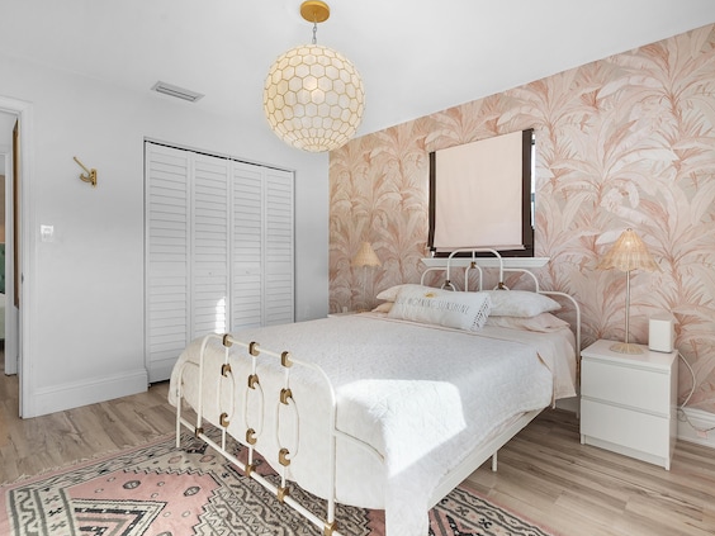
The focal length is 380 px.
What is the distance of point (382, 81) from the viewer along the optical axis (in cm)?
310

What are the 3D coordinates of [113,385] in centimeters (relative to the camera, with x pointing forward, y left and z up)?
(313, 202, -98)

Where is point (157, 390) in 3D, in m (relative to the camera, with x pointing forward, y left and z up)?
(3.32, 1.75, -1.08)

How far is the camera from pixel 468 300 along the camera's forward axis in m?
2.66

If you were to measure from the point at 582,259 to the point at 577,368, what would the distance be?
0.80 m

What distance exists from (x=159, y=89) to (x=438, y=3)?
7.82ft

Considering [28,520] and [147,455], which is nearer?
[28,520]

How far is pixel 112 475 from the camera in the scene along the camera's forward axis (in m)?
1.98

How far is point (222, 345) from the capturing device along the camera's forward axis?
205cm

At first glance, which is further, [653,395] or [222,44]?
[222,44]

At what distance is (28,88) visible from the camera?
2782 mm

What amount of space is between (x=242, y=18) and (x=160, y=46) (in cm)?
72

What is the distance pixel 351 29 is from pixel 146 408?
3.09m

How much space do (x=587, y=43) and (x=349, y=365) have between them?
105 inches

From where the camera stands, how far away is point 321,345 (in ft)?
6.85

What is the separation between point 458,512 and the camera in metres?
1.70

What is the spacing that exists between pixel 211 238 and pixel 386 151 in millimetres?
2059

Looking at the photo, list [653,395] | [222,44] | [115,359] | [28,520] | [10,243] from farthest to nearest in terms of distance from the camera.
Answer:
1. [10,243]
2. [115,359]
3. [222,44]
4. [653,395]
5. [28,520]

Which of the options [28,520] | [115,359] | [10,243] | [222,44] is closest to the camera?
[28,520]

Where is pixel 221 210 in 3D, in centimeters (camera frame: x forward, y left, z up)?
(389, 140, 59)

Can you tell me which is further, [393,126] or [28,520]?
[393,126]

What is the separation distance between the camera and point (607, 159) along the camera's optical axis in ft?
8.89

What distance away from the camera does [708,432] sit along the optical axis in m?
2.35
